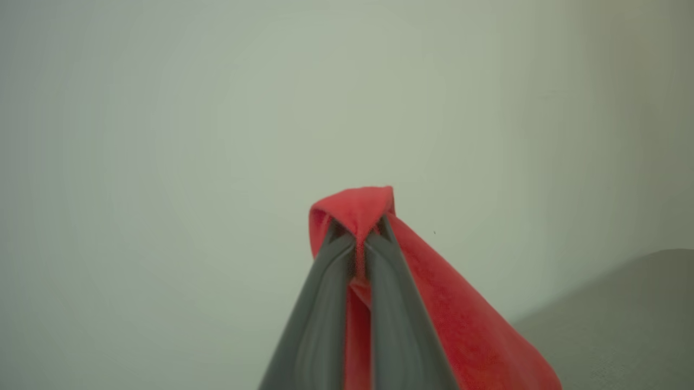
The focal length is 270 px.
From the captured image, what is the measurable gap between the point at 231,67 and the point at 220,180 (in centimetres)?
18.6

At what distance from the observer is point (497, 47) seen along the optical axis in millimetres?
557

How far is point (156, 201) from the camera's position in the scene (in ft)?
1.465

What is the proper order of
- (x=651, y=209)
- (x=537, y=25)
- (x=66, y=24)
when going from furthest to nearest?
(x=651, y=209)
(x=537, y=25)
(x=66, y=24)

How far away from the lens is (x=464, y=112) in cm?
54.5

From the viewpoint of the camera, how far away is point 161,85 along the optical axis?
0.410 metres

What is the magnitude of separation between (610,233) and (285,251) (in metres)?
0.842

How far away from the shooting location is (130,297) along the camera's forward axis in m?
0.471

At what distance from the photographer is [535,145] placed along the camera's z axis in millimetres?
625

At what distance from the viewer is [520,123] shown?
23.71 inches

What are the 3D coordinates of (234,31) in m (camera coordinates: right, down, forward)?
(-0.180, -0.257, 0.416)

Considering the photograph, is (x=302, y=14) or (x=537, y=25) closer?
(x=302, y=14)

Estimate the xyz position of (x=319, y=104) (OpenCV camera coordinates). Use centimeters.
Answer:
(-5.1, -15.4, 46.1)

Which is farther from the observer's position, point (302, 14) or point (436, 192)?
point (436, 192)

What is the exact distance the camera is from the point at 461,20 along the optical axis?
529mm

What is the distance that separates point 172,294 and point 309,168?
1.124 ft

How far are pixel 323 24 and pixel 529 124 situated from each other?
1.655 feet

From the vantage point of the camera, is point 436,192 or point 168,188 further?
point 436,192

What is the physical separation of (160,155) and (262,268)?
26.1cm

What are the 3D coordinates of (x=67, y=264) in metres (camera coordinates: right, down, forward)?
(-0.488, 0.122, 0.440)

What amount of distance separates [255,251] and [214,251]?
0.072 metres

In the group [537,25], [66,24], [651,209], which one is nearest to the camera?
[66,24]

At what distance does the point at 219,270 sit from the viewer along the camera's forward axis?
48.9 centimetres
